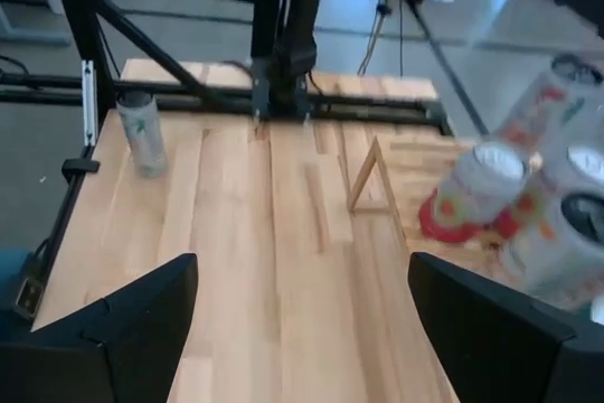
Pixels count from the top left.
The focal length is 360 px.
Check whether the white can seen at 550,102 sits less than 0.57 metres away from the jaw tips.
yes
